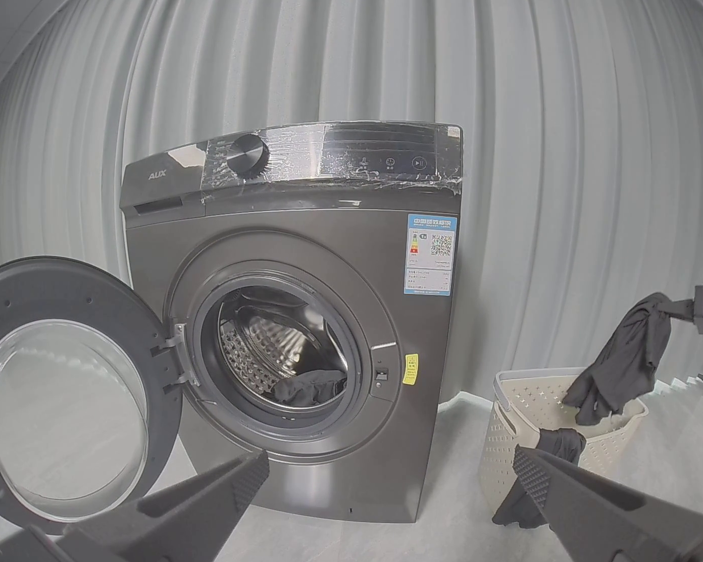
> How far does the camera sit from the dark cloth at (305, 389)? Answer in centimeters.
62.2 centimeters
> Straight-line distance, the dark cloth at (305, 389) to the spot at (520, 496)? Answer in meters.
0.560 meters
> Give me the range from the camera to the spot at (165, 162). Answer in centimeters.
39.8 centimeters
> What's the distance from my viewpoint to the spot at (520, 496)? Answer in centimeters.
35.7 centimeters
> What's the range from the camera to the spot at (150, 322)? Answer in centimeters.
40.3 centimeters
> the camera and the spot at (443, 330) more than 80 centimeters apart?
no
